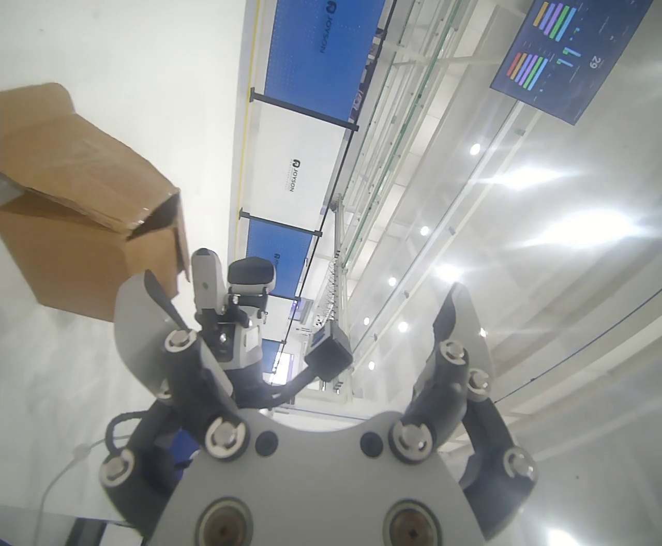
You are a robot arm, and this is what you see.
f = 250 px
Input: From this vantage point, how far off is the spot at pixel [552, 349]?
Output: It's roughly 4843 mm from the lens.
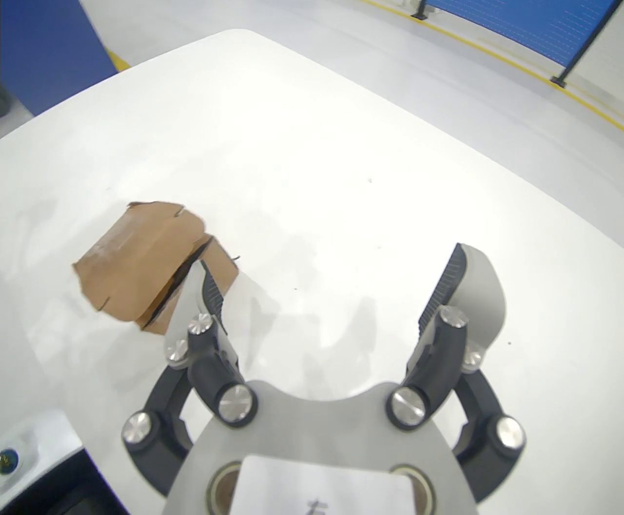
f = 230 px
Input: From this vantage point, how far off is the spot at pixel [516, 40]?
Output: It's roughly 1913 mm from the lens.
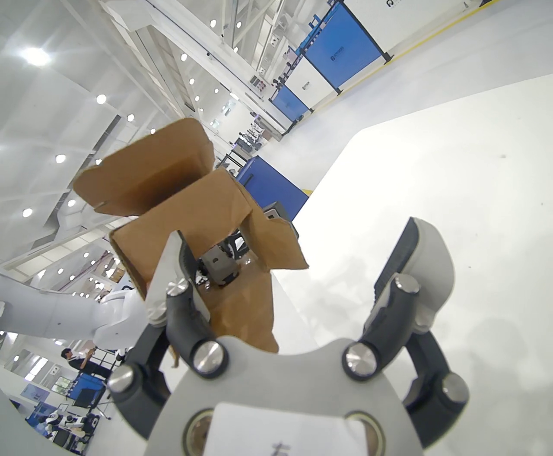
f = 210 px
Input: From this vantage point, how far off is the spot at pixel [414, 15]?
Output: It's roughly 2486 mm from the lens.
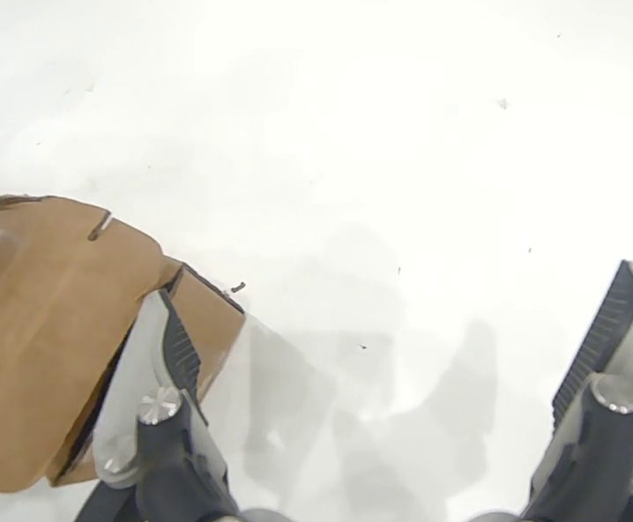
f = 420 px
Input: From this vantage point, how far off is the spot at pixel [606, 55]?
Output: It's roughly 279 mm from the lens.
